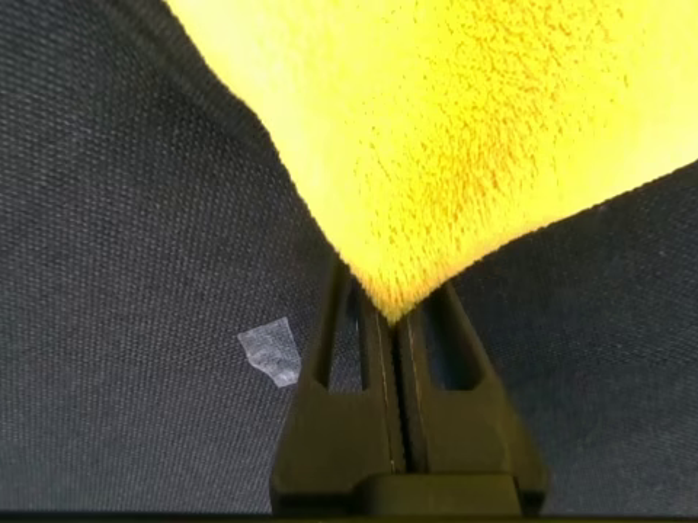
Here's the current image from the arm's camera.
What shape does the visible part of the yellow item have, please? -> It tapers to a point, roughly like a triangle.
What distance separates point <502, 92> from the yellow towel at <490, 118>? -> roughly 6 millimeters
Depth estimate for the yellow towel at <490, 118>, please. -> roughly 104 millimeters
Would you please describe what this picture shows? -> A dark gripper is at the bottom edge, with the corner of a fuzzy yellow cloth at its fingertips, above a dark woven surface where a small translucent scrap lies.
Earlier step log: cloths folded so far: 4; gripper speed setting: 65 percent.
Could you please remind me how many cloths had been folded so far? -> According to the log, 4 cloths had been folded.
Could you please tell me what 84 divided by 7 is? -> 84 divided by 7 is 12.
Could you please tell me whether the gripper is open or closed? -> The gripper looks closed, with its two fingers together.
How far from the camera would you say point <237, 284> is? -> roughly 139 millimeters
